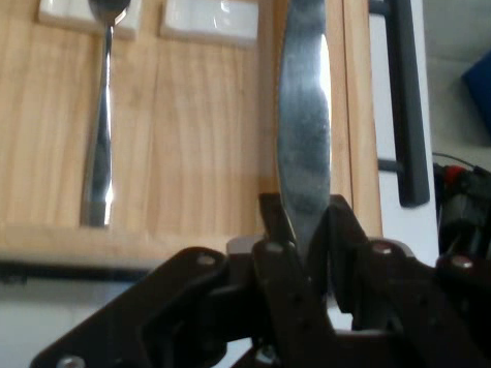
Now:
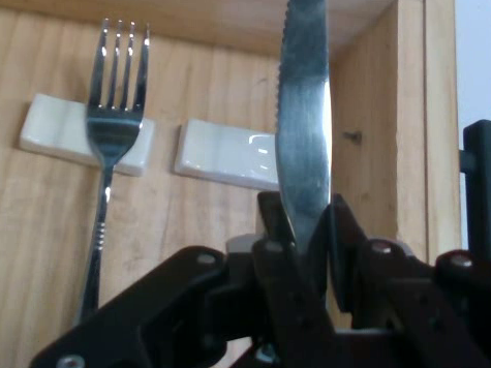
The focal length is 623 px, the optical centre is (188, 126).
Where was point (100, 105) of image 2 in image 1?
out of view
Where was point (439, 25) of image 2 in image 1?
out of view
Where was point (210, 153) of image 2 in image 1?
[187, 16]
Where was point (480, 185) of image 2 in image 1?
[394, 24]
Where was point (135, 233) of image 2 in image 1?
[134, 80]
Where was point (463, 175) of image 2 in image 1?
[383, 20]
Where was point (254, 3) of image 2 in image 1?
out of view
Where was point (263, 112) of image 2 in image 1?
out of view
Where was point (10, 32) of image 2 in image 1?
out of view
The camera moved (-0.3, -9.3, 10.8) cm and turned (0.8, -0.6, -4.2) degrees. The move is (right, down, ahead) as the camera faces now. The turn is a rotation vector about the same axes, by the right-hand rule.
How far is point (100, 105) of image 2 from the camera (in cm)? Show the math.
Match in image 1: out of view, so can't triangulate
Depth ≈ 36.4 cm
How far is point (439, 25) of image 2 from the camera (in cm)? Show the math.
Match in image 1: out of view, so can't triangulate
Depth ≈ 33.6 cm
